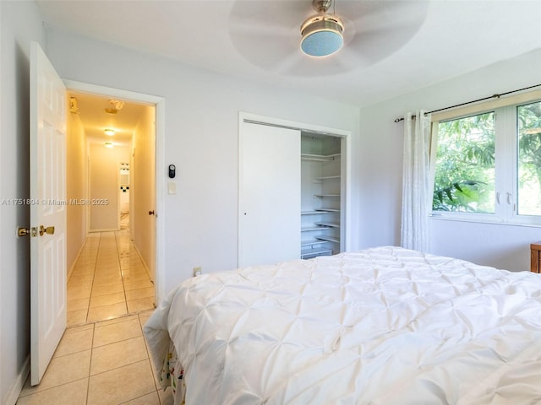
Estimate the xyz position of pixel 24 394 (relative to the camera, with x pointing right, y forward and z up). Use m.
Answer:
(-1.40, 1.49, -1.10)

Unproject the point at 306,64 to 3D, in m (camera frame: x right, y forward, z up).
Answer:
(0.33, 2.42, 1.28)

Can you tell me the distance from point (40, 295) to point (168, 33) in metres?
2.05

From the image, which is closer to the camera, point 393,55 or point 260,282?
point 260,282

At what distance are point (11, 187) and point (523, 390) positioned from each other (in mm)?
2171

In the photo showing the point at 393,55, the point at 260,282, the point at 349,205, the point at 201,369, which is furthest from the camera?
the point at 349,205

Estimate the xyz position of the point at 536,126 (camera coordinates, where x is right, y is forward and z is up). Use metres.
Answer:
(2.38, 2.34, 0.68)

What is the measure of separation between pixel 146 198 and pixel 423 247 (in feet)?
12.0

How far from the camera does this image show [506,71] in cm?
244

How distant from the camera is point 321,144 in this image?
4.75 meters

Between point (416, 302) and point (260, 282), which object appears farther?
point (260, 282)

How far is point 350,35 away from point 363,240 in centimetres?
279

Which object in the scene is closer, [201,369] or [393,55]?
[201,369]

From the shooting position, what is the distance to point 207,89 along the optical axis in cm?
269

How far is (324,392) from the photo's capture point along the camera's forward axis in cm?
59

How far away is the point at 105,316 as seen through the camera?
241 centimetres

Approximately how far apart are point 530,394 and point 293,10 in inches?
81.1

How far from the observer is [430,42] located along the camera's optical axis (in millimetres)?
2154

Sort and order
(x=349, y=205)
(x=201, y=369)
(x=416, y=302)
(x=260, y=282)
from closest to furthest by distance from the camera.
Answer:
(x=201, y=369) < (x=416, y=302) < (x=260, y=282) < (x=349, y=205)

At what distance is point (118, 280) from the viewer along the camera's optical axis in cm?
339

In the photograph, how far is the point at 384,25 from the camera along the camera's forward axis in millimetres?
1745

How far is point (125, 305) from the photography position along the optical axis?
2.67 m

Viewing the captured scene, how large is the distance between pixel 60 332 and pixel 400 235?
3.56 meters
